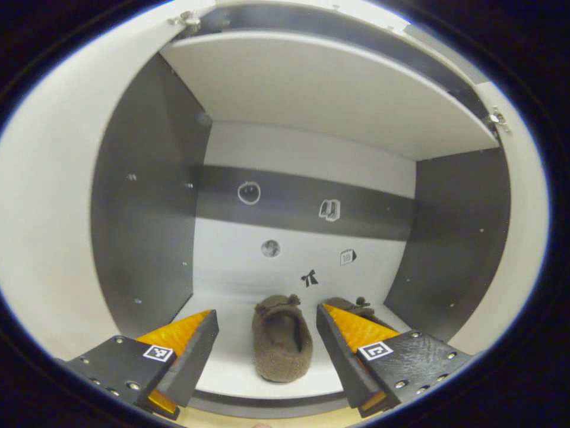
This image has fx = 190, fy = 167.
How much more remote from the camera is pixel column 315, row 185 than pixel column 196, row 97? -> 0.153 m.
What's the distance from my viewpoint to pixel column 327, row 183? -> 0.369 m.
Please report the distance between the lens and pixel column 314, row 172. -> 0.363 m.
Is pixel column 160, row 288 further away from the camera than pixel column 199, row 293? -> No.
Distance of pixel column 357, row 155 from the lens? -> 0.375 m.
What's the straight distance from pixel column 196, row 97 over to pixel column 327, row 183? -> 0.295 m.
